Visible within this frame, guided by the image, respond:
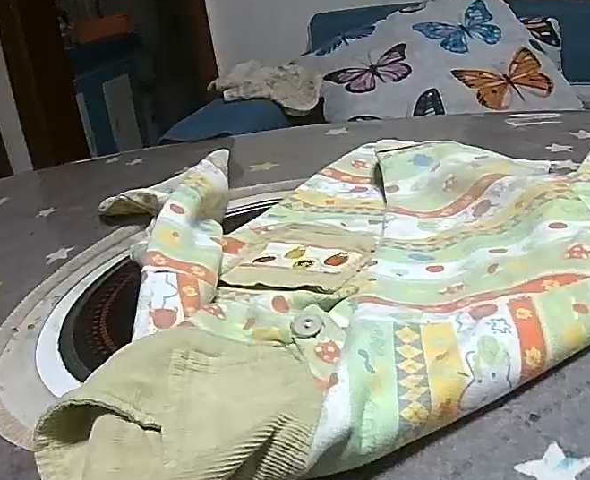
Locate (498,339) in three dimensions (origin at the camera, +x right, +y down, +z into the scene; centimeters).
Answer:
(7.3, 3.5, 23.1)

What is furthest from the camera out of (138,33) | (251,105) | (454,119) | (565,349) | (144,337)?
(138,33)

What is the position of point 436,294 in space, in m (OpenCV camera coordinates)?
(0.064, 0.024, 0.299)

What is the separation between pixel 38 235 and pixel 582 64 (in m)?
1.647

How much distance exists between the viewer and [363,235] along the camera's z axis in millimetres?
393

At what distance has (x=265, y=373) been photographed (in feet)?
0.841

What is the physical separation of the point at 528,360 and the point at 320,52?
5.386 ft

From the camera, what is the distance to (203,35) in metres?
2.168

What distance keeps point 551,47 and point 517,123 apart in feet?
4.149

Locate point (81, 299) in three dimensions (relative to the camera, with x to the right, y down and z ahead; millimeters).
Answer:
(-132, 32, 398)

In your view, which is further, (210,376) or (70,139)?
(70,139)

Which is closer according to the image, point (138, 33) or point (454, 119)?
point (454, 119)

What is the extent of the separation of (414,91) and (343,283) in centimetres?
130.5

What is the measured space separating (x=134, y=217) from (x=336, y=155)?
176 millimetres

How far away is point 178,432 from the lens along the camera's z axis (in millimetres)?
222

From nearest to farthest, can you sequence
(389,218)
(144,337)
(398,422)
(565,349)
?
(398,422)
(565,349)
(144,337)
(389,218)

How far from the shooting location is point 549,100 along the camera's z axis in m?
1.520

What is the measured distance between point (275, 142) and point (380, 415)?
1.518 feet

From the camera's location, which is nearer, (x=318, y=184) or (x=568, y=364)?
(x=568, y=364)

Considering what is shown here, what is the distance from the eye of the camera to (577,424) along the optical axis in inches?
8.17

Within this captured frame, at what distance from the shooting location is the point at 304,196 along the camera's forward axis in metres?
0.478

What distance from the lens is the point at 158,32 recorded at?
398.2 centimetres

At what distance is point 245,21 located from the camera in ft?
6.935
